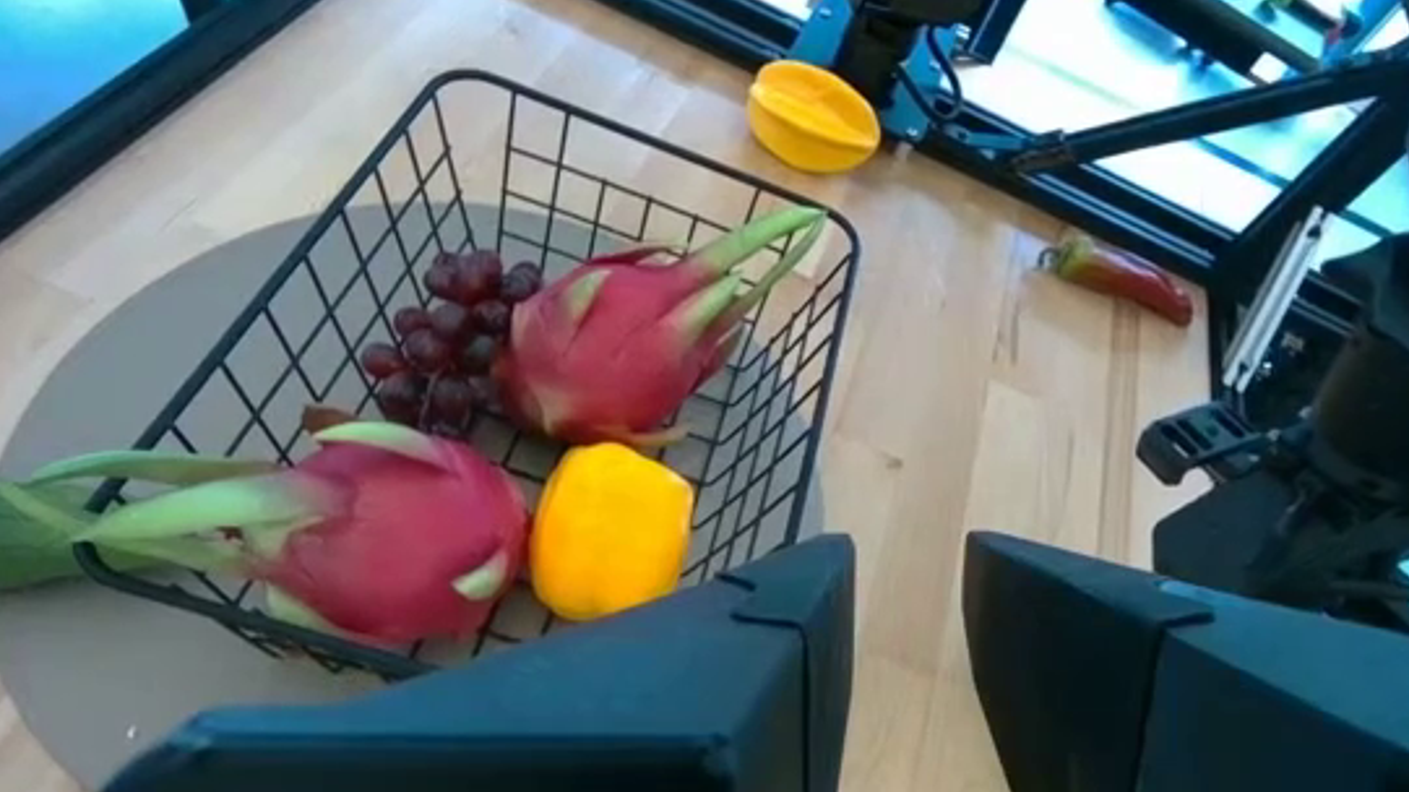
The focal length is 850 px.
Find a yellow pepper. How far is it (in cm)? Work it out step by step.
Location: (610, 522)
Edges: (535, 520), (683, 549)
Span in pixels = sqrt((683 - 535)**2 + (549 - 520)**2) = 151 px
Real span ~ 6.5 cm
Depth = focal length * real span / span in pixels = 850 * 6.5 / 151 = 36.6 cm
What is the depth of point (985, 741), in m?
0.450
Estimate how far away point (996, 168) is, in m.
0.741
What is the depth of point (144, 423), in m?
0.388
